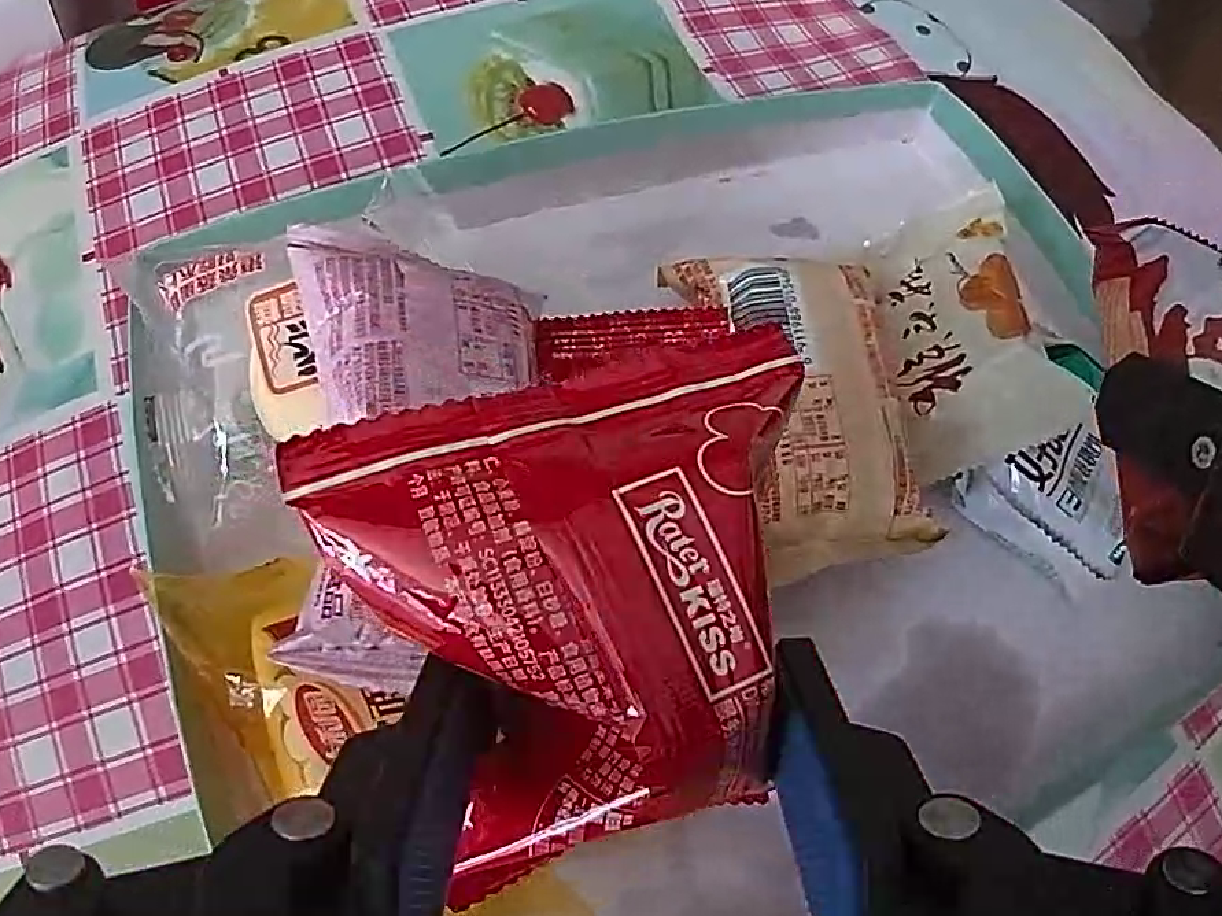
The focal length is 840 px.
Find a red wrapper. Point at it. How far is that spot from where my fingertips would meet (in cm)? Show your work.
Where the fingertips would meet: pixel (614, 666), depth ≈ 13.1 cm
Red wrapper: pixel (568, 540), depth ≈ 9.8 cm
Ahead = object depth - fingertip depth = 9.8 - 13.1 = -3.3 cm
Right of the fingertips ≈ -0.5 cm
Down from the fingertips ≈ -2.4 cm
Straight-line distance = √(ahead² + right² + down²) = √((-3.3)² + (-0.5)² + (-2.4)²) = 4.1 cm
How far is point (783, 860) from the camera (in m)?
0.187
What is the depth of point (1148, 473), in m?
0.131
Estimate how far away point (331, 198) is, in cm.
23.7
